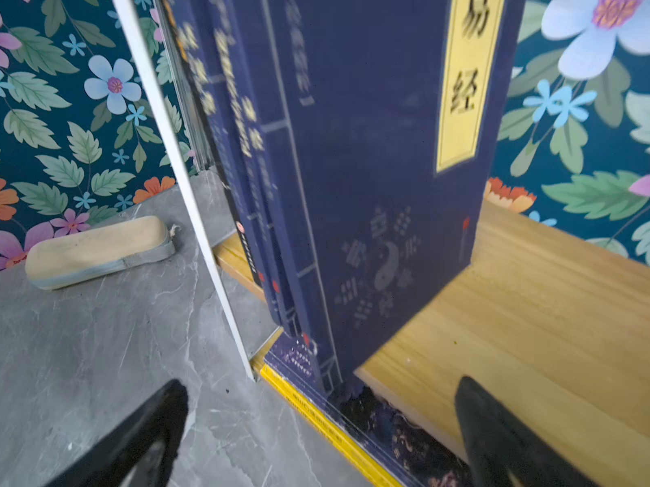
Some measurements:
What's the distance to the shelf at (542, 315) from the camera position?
About 17.8cm.
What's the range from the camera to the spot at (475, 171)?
About 15.6cm.
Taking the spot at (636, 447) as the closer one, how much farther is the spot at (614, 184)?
About 14.0cm.
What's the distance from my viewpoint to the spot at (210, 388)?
About 32.6cm.
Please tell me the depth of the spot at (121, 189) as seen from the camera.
About 56.6cm.
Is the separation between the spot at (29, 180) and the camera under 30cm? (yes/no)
No.
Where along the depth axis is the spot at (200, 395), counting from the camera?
About 32.1cm.
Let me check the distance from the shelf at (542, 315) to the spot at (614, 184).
About 19.8cm.
